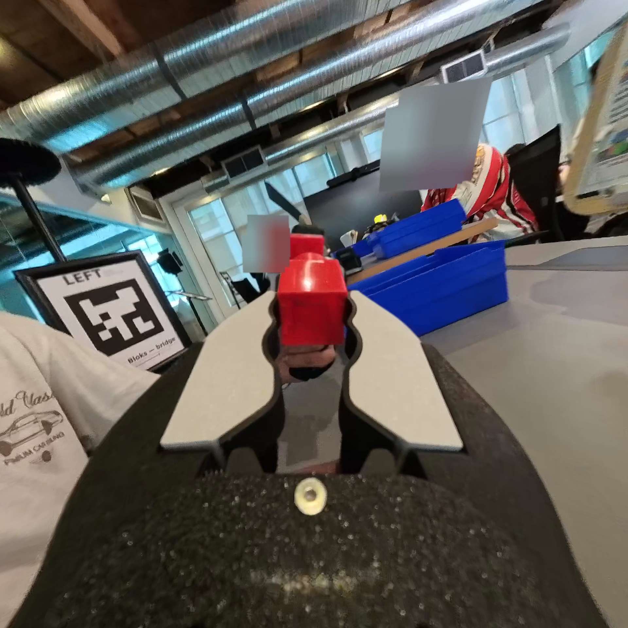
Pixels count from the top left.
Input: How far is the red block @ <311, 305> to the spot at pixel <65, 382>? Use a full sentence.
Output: The Euclidean distance from the red block @ <311, 305> to the spot at pixel <65, 382> measures 0.42 metres.
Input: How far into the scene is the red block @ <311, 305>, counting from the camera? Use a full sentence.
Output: The distance between the lens and the red block @ <311, 305> is 0.12 metres.
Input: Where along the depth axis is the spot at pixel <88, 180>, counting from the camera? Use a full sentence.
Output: The camera is separated from the spot at pixel <88, 180> by 3.04 metres.
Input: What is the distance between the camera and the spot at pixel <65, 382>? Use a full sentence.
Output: The range from the camera to the spot at pixel <65, 382> is 0.36 metres.
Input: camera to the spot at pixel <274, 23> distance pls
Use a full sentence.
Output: Looking through the camera, the spot at pixel <274, 23> is about 2.16 metres away.
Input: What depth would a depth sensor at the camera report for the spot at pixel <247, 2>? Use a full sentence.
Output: The depth of the spot at pixel <247, 2> is 2.10 metres.
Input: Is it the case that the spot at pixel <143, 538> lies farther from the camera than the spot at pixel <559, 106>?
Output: no
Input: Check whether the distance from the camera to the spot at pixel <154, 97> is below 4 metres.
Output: yes
